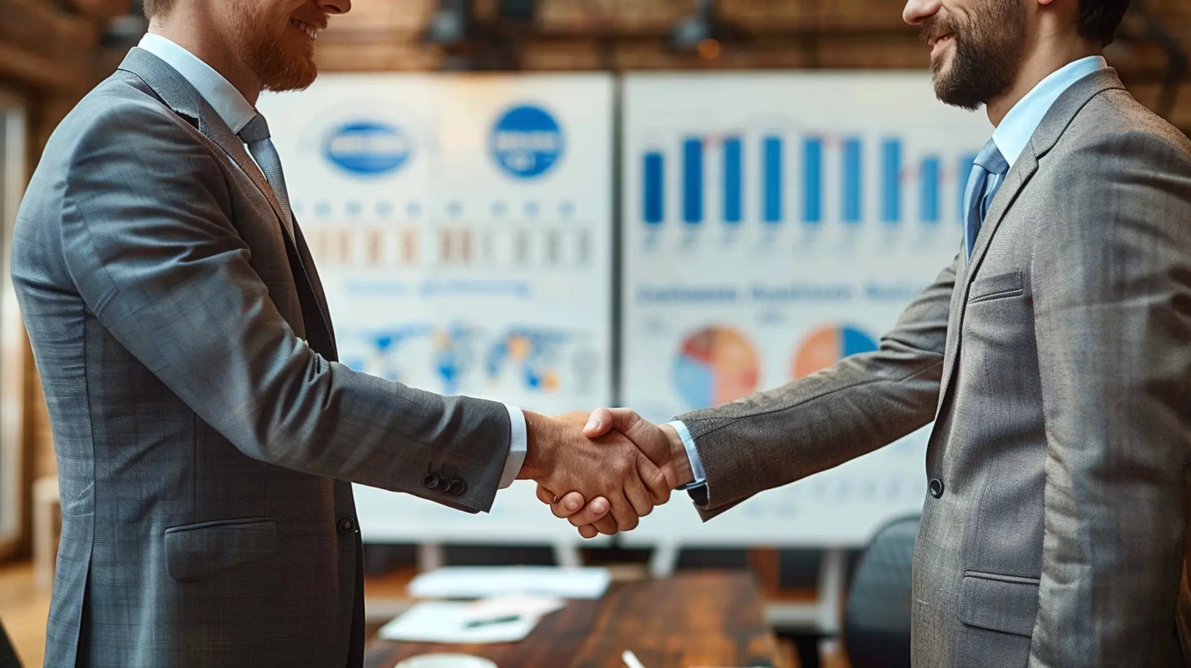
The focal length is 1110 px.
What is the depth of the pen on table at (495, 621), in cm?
244.5
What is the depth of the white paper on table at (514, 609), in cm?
258.4
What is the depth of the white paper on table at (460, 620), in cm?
237.9
